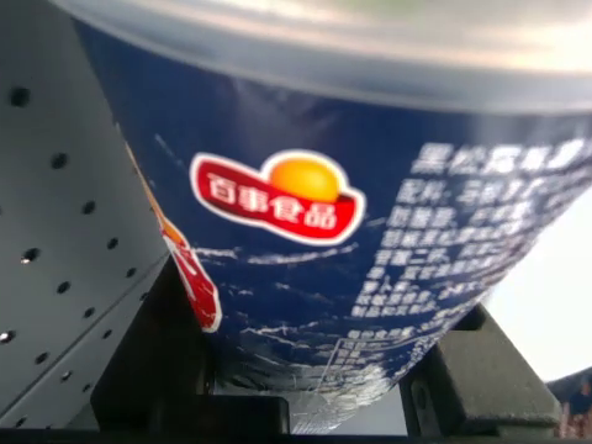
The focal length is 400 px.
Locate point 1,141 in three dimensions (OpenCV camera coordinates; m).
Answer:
(-0.080, -0.022, 0.103)

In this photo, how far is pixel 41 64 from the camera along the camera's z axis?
0.102 metres

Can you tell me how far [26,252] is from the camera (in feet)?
0.415

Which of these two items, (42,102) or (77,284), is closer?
(42,102)

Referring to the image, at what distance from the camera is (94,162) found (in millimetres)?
133

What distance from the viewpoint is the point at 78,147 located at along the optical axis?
0.408 ft

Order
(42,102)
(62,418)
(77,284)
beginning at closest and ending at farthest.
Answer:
(42,102), (77,284), (62,418)

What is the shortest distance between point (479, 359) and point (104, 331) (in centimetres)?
16.7

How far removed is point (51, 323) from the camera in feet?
0.497

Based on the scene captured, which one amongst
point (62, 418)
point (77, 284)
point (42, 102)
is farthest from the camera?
point (62, 418)

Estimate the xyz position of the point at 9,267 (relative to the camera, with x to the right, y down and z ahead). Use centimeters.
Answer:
(-9.3, 1.5, 12.3)

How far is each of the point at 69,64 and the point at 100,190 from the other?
0.153 feet

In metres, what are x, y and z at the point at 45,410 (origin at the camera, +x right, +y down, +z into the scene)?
(-0.114, 0.086, 0.173)

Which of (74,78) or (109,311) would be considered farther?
(109,311)

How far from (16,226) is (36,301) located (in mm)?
36

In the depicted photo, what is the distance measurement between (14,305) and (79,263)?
26mm

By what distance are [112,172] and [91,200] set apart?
13 millimetres

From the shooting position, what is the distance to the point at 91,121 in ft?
0.407

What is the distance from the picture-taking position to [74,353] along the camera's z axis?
0.173 metres

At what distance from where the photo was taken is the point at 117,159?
0.463 ft

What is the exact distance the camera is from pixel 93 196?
139mm
